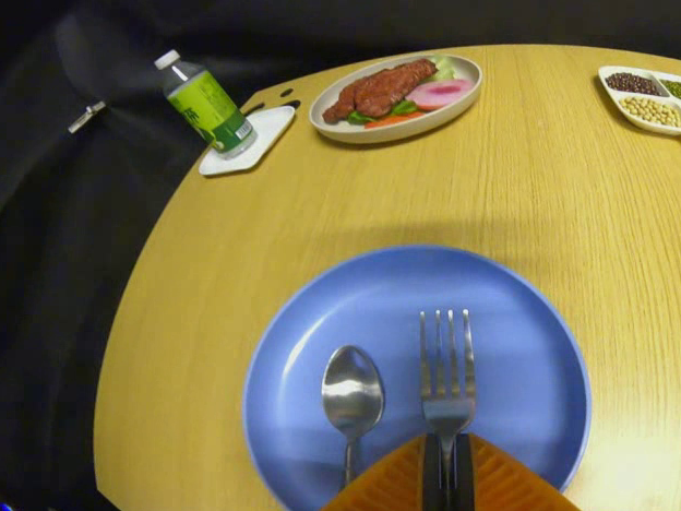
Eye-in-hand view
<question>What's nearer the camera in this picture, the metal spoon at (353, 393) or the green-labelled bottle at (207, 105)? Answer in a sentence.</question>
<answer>Of the two, the metal spoon at (353, 393) and the green-labelled bottle at (207, 105), the one nearest the camera is the metal spoon.</answer>
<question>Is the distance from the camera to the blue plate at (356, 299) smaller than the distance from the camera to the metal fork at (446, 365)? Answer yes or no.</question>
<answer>no</answer>
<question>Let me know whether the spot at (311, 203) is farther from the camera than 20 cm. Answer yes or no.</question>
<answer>yes</answer>
